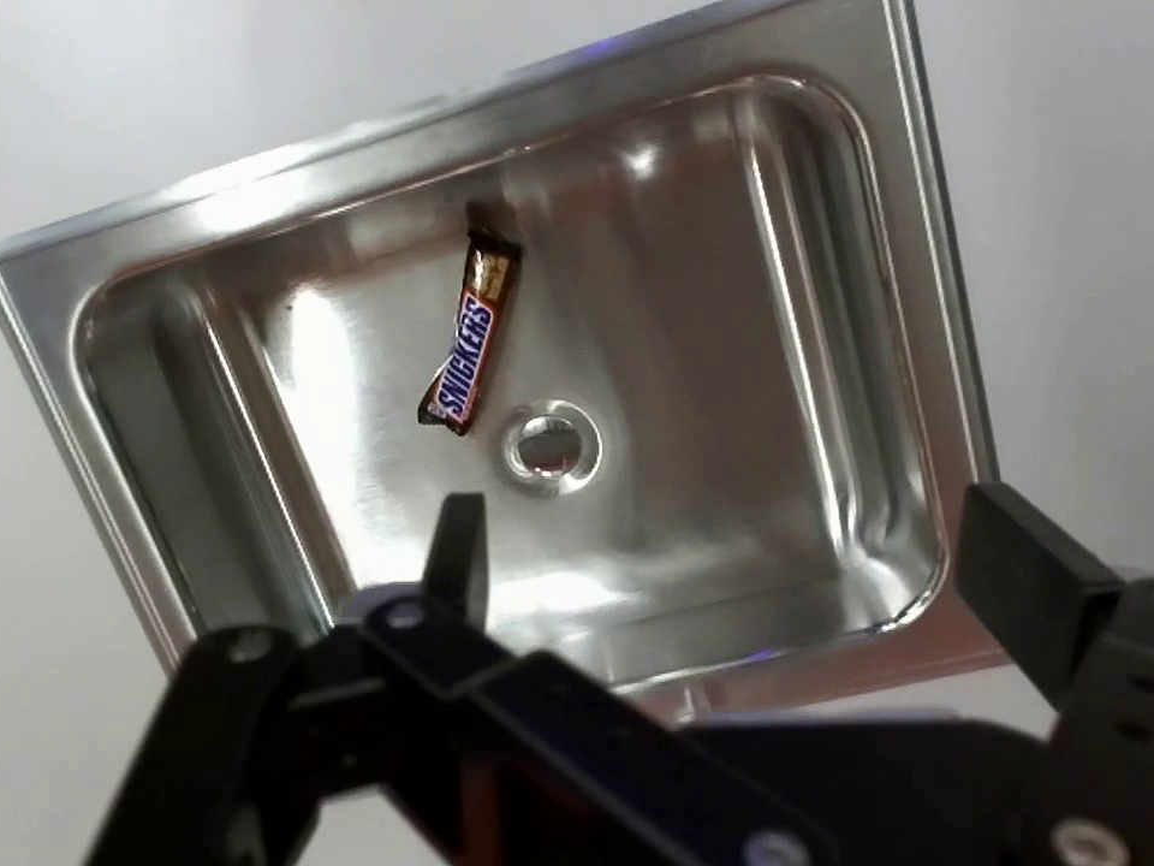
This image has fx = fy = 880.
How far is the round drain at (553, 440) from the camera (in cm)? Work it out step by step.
Real span ≈ 6.5 cm
Endpoints: (537, 491), (567, 401)
Span in the image = √((567 − 537)² + (491 − 401)²) = 95 px
Distance = focal length × real span / span in the image = 880 × 6.5 / 95 = 60.2 cm
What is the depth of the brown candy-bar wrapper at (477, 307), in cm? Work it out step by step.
Real span ≈ 12.5 cm
Endpoints: (443, 424), (498, 237)
Span in the image = √((498 − 443)² + (424 − 237)²) = 195 px
Distance = focal length × real span / span in the image = 880 × 12.5 / 195 = 56.4 cm
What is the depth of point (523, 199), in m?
0.540
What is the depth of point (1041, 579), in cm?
13.4
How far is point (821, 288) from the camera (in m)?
0.517
